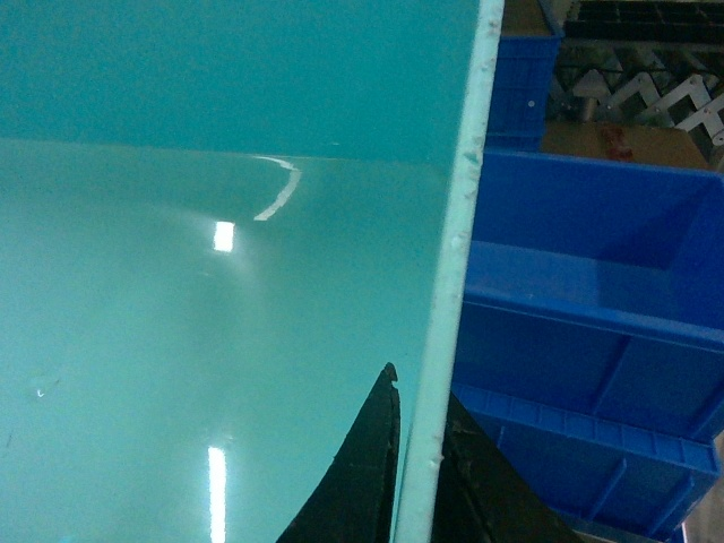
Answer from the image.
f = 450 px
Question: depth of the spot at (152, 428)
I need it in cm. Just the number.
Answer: 16.5

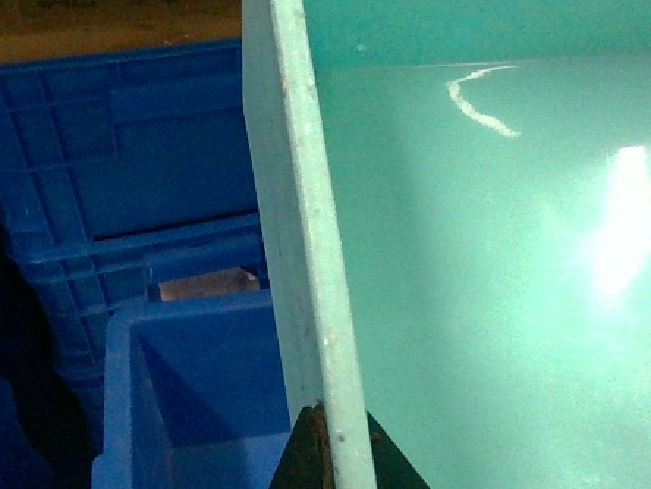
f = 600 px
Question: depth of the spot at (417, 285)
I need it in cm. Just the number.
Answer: 17.9

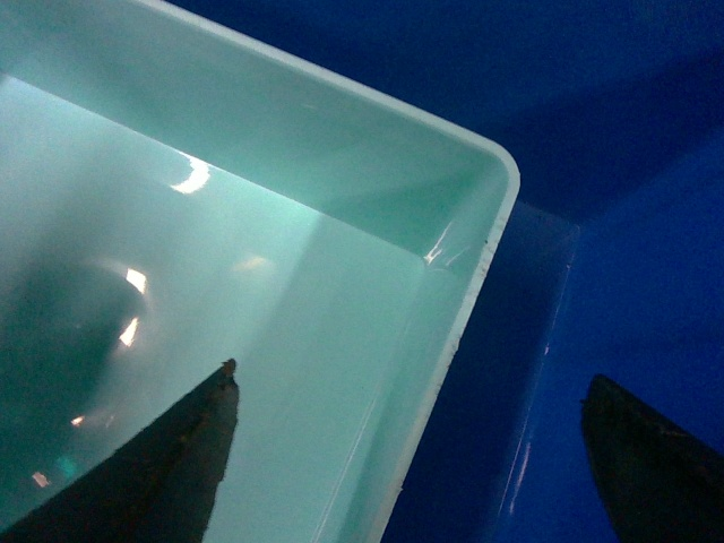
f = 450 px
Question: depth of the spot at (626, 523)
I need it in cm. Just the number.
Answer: 8.6

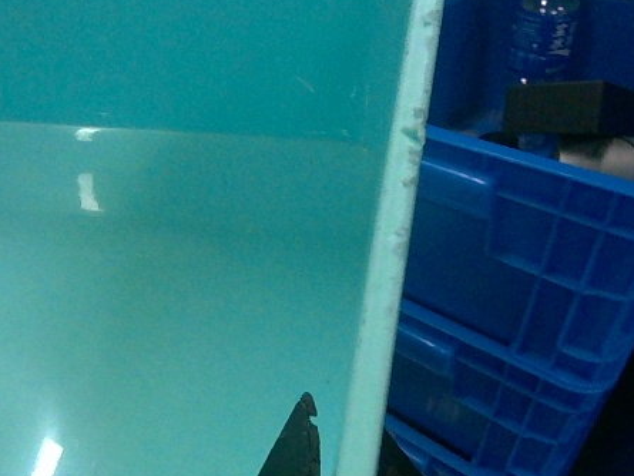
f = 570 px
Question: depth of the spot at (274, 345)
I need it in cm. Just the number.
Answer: 16.1

